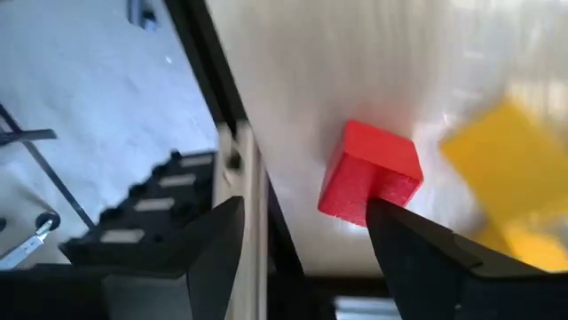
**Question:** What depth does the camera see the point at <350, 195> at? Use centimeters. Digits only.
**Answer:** 10.7

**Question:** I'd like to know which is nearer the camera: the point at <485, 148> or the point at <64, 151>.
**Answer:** point at <485, 148>

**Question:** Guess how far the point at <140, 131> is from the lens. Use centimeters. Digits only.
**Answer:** 93.6

